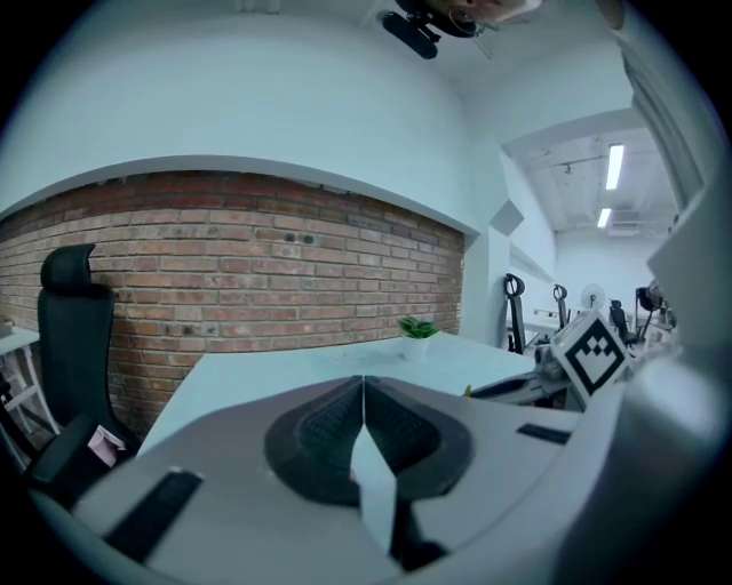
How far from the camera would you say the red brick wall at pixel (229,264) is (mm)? 517 mm
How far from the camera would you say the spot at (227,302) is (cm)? 52.2 cm
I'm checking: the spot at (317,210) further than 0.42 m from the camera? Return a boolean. True
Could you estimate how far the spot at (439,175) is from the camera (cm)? 77.6 cm
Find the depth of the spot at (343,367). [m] 0.547 m
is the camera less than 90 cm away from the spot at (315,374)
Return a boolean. True
